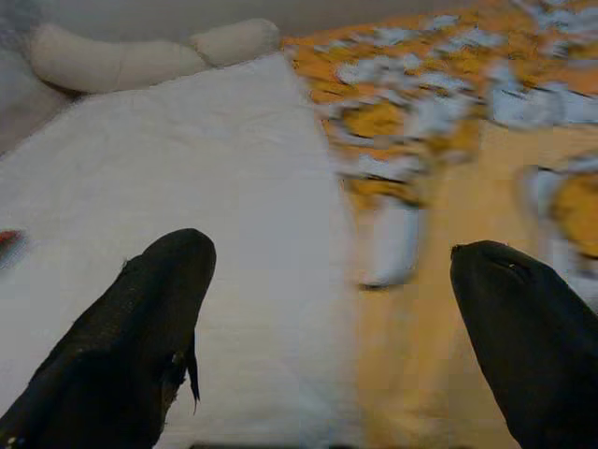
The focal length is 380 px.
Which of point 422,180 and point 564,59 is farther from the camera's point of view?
point 564,59

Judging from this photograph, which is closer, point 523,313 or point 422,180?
point 523,313

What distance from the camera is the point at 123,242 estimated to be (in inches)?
19.49

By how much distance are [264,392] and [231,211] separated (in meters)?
0.255

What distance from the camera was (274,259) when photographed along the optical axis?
0.419 metres

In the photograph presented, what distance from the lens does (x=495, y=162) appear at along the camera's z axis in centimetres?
45.1

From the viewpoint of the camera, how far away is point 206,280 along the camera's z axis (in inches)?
3.85

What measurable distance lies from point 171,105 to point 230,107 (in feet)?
0.630

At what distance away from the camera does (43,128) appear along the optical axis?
3.305ft

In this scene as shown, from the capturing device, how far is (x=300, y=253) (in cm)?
42.1

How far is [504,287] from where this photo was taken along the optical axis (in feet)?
0.258

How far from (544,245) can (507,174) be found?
0.381ft

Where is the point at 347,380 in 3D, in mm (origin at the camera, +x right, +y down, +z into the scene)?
(40, 127, 318)

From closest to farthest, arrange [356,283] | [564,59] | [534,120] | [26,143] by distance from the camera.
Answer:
[356,283], [534,120], [564,59], [26,143]

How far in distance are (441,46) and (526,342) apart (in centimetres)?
102.5

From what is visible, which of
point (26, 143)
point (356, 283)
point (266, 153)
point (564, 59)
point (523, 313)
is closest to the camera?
point (523, 313)

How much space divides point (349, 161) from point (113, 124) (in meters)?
0.651

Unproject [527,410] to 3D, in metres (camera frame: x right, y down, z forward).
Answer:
(0.042, 0.033, 0.070)

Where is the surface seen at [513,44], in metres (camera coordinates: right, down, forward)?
(0.474, -0.406, 0.836)

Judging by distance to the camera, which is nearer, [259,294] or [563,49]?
[259,294]

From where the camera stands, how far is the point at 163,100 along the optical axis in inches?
39.91

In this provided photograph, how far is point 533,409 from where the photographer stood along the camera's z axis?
0.068m

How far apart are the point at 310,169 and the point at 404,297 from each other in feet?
0.931
